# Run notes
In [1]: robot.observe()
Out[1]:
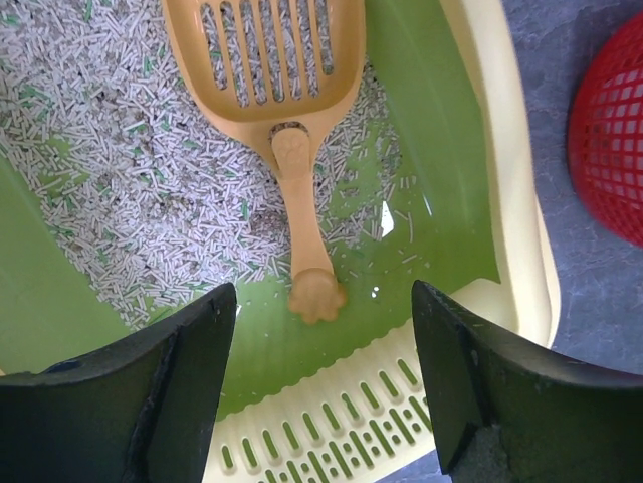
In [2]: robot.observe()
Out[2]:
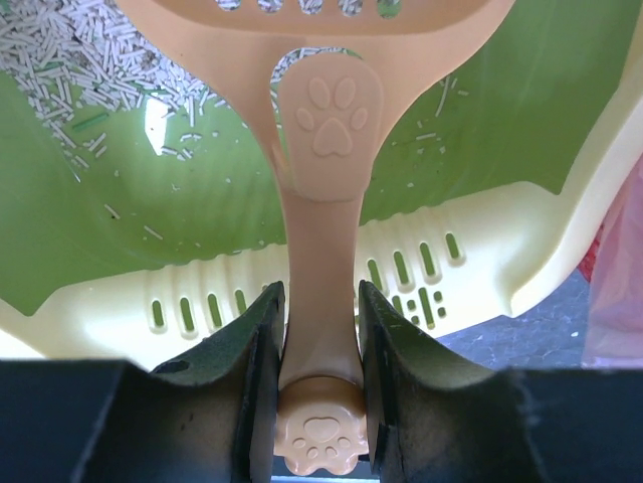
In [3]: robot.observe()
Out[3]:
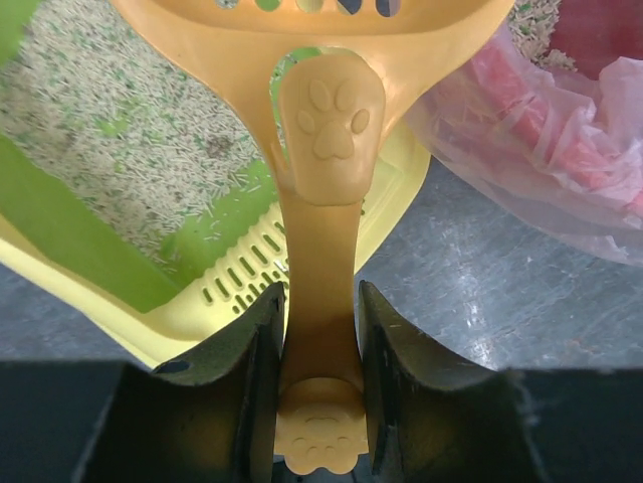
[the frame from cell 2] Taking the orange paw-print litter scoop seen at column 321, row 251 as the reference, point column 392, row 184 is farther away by 14 centimetres.
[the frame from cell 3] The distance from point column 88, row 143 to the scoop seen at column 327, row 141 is 35 centimetres.
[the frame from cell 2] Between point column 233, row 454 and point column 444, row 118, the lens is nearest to point column 233, row 454.
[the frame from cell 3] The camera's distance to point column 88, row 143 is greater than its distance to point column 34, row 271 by 11 centimetres.
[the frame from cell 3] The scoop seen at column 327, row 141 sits 9 centimetres from the camera.
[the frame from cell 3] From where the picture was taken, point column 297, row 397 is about 11 centimetres away.
